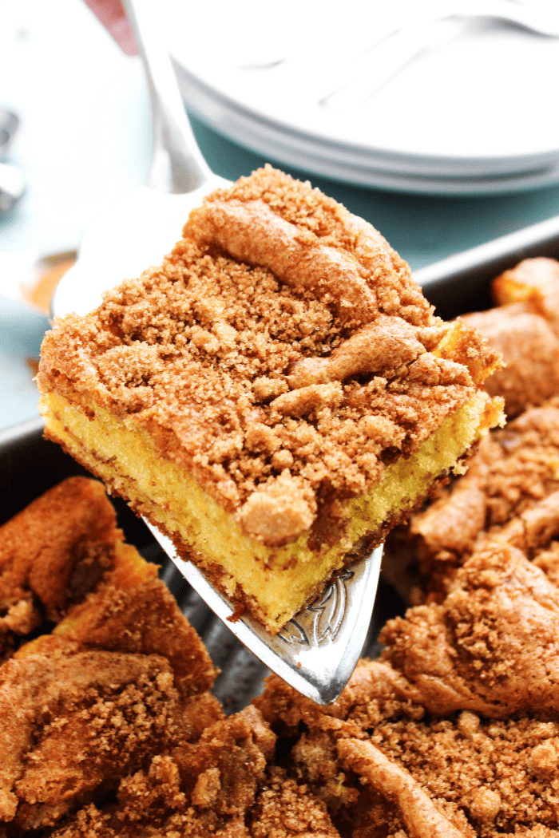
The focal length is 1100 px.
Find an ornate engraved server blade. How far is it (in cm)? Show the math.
Position in the image: (308, 632)
Edge pixels: (146, 523), (363, 643)
Span in the image = sqrt((363 - 146)^2 + (643 - 523)^2) = 248 px
True span: about 5.0 cm
Depth = focal length * true span / span in the image = 1100 * 5.0 / 248 = 22.2 cm
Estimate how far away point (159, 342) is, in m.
0.218
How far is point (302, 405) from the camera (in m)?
0.208
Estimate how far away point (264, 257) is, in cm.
22.8
